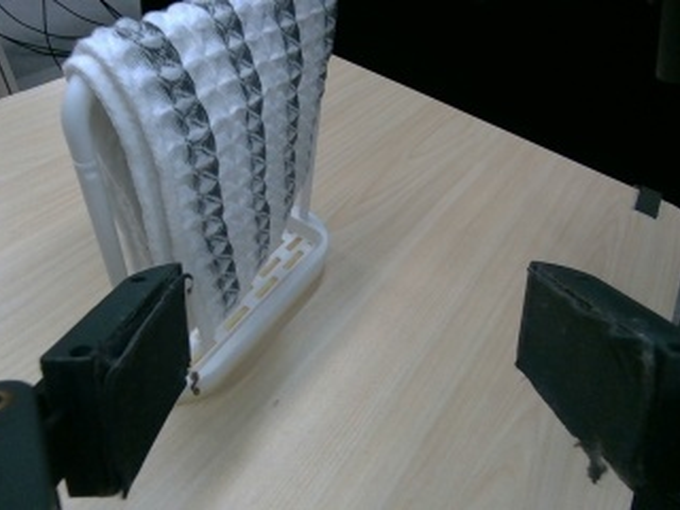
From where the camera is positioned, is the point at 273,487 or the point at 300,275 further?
the point at 300,275

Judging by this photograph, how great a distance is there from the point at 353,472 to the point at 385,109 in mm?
391

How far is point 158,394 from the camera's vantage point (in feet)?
0.258

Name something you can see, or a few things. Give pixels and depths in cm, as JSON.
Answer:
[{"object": "grey-striped white quilted cloth", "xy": [219, 160], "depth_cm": 16.8}]

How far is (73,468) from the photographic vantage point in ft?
0.206

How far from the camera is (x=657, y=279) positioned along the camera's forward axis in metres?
0.394

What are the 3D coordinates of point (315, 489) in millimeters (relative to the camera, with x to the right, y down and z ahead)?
(-13, 123, 241)

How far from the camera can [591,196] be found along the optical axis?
46.0cm

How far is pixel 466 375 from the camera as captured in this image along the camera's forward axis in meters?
0.302

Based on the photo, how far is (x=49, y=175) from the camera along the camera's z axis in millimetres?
369

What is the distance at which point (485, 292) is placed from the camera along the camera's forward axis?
355 millimetres

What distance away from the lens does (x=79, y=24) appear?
1845 mm

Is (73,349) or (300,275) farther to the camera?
(300,275)

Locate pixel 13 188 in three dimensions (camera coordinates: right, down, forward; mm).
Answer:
(-260, -53, 354)

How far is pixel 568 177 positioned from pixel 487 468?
1.076ft

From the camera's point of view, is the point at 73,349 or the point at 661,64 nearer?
the point at 73,349

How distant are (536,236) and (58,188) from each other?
1.318 feet

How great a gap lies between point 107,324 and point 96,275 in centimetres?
27.5
